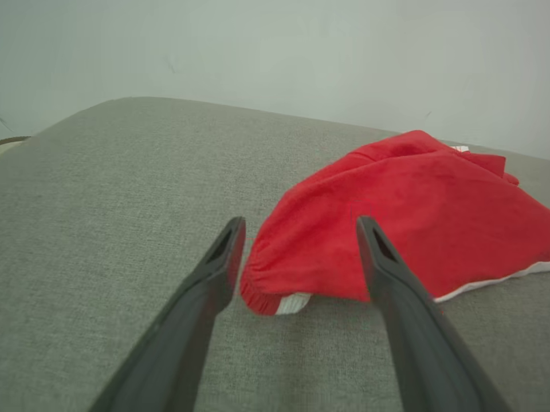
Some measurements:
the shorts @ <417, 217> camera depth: 176mm
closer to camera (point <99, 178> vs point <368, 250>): point <368, 250>
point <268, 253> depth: 143mm
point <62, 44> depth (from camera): 545mm
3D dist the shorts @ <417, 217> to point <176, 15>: 548mm
